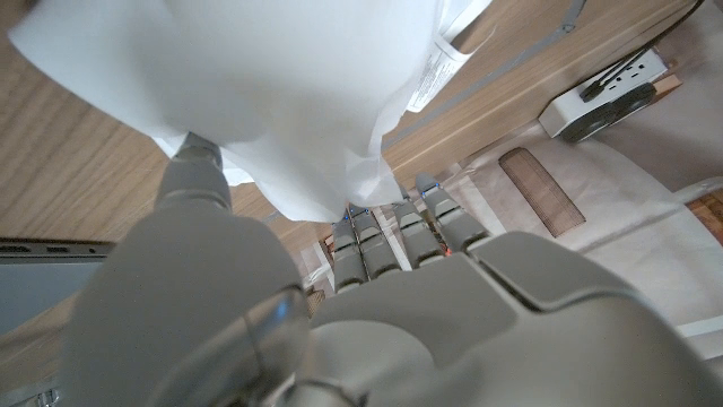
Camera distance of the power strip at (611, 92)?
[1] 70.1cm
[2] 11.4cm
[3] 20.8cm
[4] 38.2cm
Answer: 4
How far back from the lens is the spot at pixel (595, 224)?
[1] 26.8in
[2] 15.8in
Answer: 2
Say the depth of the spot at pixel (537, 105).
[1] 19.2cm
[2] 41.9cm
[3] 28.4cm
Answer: 2
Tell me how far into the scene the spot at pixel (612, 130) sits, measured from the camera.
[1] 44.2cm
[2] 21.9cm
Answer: 1
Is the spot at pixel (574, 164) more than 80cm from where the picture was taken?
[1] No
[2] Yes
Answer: 1
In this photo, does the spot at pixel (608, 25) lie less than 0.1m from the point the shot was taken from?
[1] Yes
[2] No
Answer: 2
